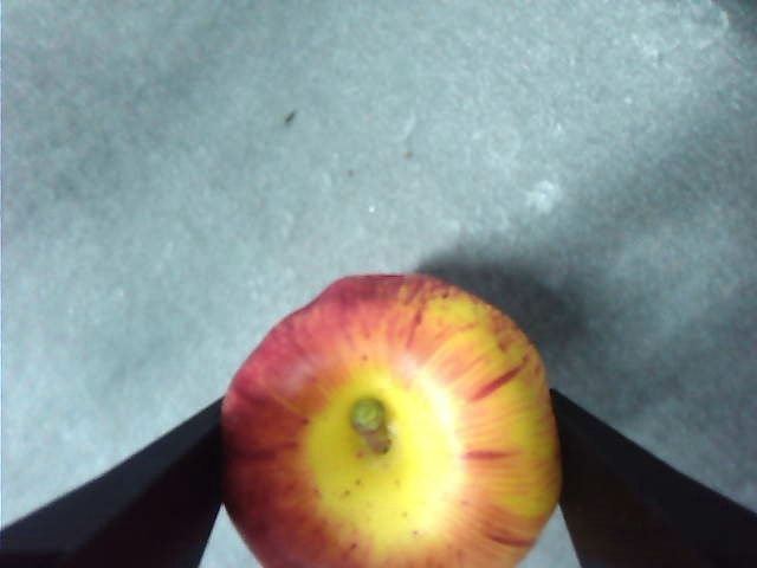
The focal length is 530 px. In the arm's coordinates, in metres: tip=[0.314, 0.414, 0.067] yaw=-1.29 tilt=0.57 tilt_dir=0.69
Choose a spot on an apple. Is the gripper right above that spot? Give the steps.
Apple: pixel (390, 421)
Spot straight below the gripper: (392, 410)
Gap right in the picture ~ 0.006 m
Gap up in the picture ~ 0.000 m
Picture right, in the arm's axes = (cos(yaw), sin(yaw)) = (cos(-1.29), sin(-1.29)) = (0.277, -0.961)
Picture up, in the arm's axes = (-sin(yaw), cos(yaw)) = (0.961, 0.277)
Move = gap right * picture right + gap up * picture up = 0.006 * (0.277, -0.961) + 0.000 * (0.961, 0.277) = (0.002, -0.006) m
New position = tip + move = (0.314, 0.414) + (0.002, -0.006) = (0.316, 0.408) m
Distance to move = sqrt(0.002**2 + (-0.006)**2) = 0.006 m
Lined up (within 0.02 m)? 0.006 < 0.02, so yes
